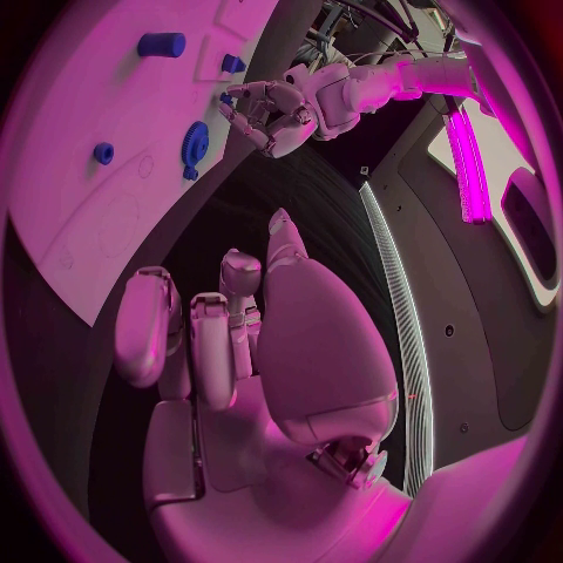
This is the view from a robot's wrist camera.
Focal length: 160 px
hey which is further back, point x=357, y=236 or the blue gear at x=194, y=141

Point x=357, y=236 is farther.

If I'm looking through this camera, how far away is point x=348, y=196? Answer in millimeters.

Close to 2239 mm.

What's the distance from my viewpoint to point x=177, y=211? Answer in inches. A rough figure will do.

Close to 11 in.

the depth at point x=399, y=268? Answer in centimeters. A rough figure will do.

171 cm.

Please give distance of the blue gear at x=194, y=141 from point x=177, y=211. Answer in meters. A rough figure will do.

That's roughly 0.13 m.

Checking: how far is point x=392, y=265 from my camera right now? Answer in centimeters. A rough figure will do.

Maybe 182 cm.

